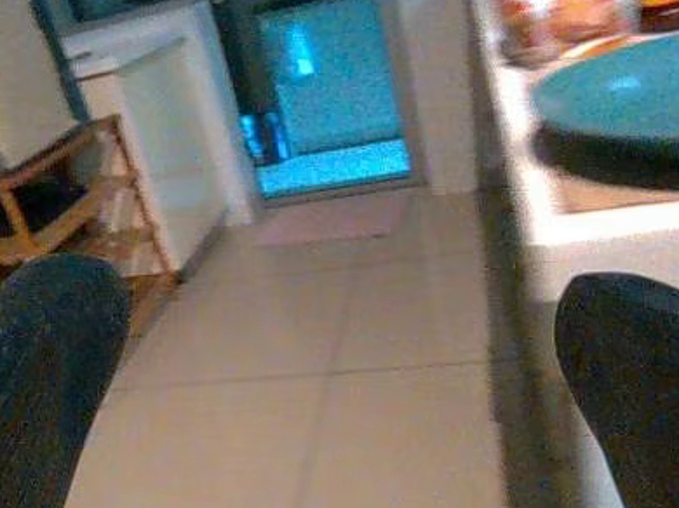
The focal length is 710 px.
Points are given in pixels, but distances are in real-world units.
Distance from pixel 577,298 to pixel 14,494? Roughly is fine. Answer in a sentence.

Taking depth into account, pixel 14,494 and pixel 577,298 are 8 cm apart.

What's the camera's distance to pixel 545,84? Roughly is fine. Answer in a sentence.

From the viewpoint of this photo, pixel 545,84 is 47 cm away.

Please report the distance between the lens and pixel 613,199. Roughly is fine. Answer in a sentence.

The distance from the camera to pixel 613,199 comes out to 35 cm.

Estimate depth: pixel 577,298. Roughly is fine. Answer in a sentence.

The range from the camera to pixel 577,298 is 10 cm.

